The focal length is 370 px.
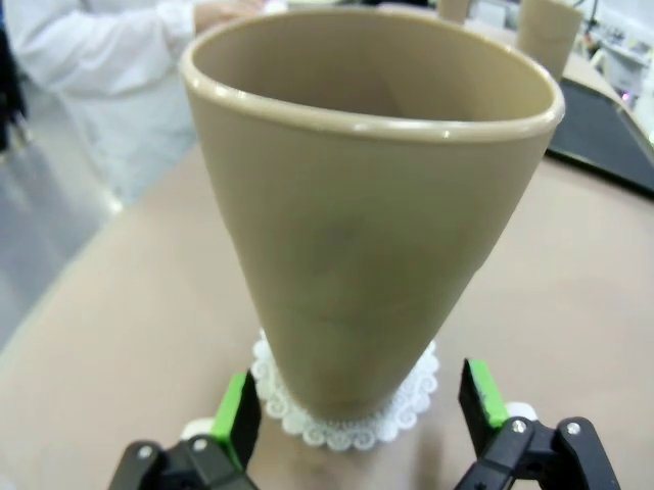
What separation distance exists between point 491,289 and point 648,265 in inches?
7.05

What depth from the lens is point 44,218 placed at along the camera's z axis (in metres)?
1.415

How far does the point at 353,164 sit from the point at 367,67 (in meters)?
0.073

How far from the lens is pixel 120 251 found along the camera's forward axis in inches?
9.53

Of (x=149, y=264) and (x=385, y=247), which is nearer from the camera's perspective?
(x=385, y=247)

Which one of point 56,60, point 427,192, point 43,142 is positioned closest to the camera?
point 427,192

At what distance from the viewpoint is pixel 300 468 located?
6.01 inches

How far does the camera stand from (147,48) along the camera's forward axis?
1.332 feet

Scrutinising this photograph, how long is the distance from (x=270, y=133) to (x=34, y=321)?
9.69 inches

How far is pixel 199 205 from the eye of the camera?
0.276 m

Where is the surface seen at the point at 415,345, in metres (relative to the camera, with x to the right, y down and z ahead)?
(0.028, 0.030, 0.114)

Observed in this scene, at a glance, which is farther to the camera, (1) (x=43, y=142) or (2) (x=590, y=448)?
(1) (x=43, y=142)

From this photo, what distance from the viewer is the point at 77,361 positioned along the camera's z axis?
18.1cm

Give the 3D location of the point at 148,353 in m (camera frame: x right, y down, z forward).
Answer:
(-0.101, 0.058, 0.189)

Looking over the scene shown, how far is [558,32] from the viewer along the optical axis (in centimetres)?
32.4

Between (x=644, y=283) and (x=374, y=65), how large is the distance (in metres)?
0.287

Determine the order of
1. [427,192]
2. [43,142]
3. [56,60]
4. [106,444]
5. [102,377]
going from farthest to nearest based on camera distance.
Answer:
[43,142]
[56,60]
[102,377]
[106,444]
[427,192]

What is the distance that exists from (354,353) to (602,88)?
0.818 metres

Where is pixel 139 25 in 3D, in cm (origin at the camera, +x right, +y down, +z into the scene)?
(-24.9, -30.1, 38.4)

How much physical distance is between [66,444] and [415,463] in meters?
0.183

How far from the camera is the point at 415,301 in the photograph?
8.9cm

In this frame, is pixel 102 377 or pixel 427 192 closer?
pixel 427 192

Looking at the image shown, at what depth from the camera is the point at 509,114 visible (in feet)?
0.292
